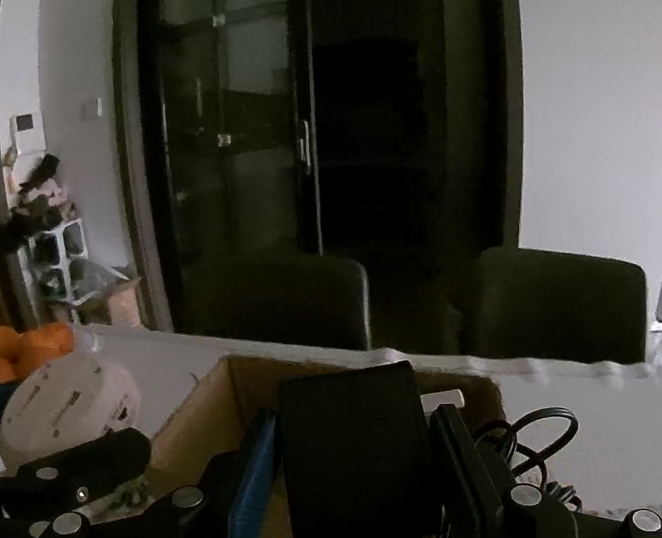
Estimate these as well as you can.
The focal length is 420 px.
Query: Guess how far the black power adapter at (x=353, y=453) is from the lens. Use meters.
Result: Approx. 0.108 meters
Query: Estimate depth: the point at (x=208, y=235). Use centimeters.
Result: Approx. 175.5 centimeters
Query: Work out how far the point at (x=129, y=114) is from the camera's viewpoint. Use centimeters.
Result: Approx. 154.7 centimeters
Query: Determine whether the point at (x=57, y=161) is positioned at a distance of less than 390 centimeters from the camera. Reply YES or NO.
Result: YES
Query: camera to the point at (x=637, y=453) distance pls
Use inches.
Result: Approx. 14.1 inches
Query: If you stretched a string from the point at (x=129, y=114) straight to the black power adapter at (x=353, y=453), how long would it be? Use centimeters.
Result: Approx. 182.1 centimeters
